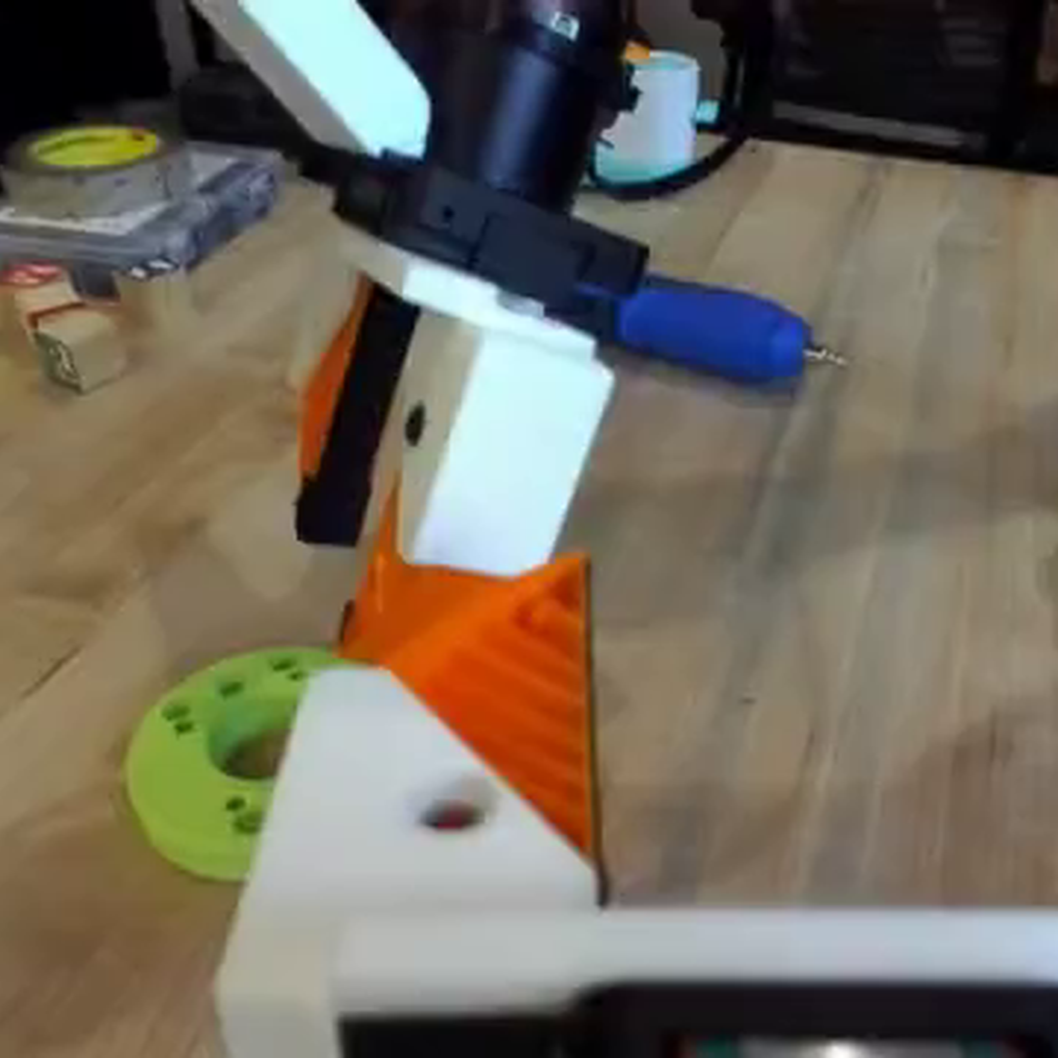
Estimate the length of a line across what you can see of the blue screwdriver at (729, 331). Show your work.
True size ≈ 4.4 cm
Endpoints: (719, 374), (740, 292)
Apparent size = √((740 - 719)² + (374 - 292)²) = 85 px
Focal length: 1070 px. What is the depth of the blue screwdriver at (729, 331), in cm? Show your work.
Distance = focal length × true size / apparent size = 1070 × 4.4 / 85 = 55.4 cm
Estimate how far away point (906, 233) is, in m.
0.765
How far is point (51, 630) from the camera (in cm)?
41.7
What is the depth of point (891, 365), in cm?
60.6
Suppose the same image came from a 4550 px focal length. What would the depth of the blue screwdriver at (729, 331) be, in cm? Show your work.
Distance = focal length × true size / apparent size = 4550 × 4.4 / 85 = 235.5 cm
